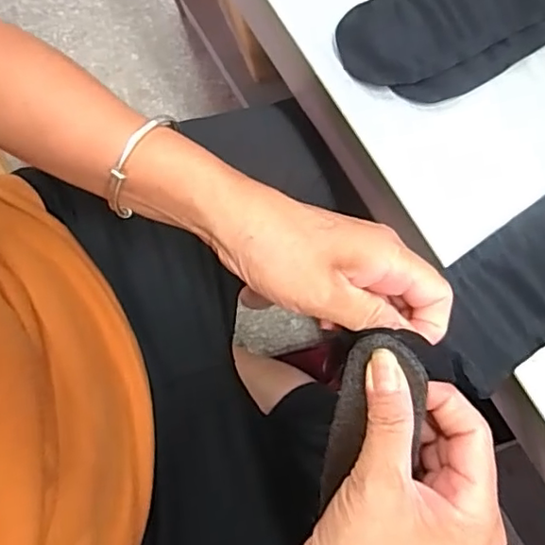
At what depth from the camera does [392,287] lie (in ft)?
0.965

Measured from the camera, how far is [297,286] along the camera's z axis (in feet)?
0.909

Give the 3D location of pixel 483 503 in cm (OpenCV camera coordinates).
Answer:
(9.4, 9.7, 26.7)

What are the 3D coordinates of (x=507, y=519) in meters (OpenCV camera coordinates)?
(0.340, 0.336, 0.873)

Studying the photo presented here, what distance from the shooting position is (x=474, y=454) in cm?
27.7

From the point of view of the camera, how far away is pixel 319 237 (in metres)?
0.278

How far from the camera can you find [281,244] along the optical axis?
27.7cm

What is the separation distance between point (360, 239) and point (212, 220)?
0.244 ft

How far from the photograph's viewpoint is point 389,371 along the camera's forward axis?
0.289 m

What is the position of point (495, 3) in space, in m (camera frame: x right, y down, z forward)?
(0.147, -0.179, 0.342)

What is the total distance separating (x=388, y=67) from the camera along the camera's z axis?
13.66 inches

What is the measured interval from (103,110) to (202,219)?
0.086m

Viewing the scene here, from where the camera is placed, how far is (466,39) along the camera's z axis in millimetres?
345

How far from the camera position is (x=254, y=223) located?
0.278m
